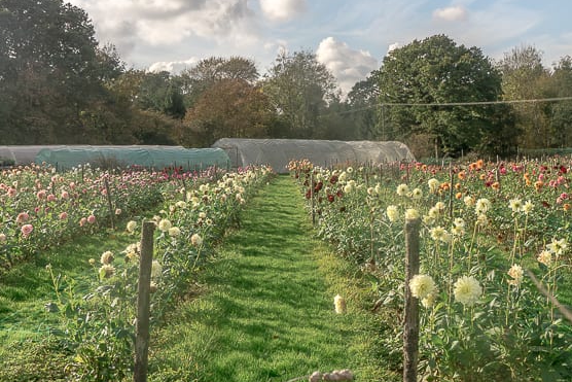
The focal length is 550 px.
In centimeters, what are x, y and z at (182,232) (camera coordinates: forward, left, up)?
(682, 126, -51)

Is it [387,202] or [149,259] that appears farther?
[387,202]

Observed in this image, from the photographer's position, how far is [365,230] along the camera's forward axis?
7334 mm

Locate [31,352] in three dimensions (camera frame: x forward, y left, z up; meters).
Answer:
(4.51, 2.03, -1.30)

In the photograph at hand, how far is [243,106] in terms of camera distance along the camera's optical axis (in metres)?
42.2

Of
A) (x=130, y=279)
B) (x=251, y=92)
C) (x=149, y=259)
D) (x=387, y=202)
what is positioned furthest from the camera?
(x=251, y=92)

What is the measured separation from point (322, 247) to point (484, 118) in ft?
104

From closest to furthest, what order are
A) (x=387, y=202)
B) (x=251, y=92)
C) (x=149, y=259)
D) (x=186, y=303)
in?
(x=149, y=259) < (x=186, y=303) < (x=387, y=202) < (x=251, y=92)

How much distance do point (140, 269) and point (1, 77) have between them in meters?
34.0

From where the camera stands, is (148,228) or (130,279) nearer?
(148,228)

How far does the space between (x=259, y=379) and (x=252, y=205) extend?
409 inches

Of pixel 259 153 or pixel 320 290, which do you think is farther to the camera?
pixel 259 153

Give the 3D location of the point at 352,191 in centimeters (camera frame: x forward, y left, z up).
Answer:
(786, -97, 0)

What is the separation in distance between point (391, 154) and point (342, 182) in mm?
24610

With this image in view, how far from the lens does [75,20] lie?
117ft

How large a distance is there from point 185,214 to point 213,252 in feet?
2.22

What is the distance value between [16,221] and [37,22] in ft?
100

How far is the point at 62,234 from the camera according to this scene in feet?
29.1

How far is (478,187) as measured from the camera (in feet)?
35.8

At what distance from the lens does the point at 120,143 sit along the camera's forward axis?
121 ft

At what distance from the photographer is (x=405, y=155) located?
34602 millimetres

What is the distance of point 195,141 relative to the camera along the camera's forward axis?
135 feet

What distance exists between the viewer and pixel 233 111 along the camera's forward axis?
138 feet
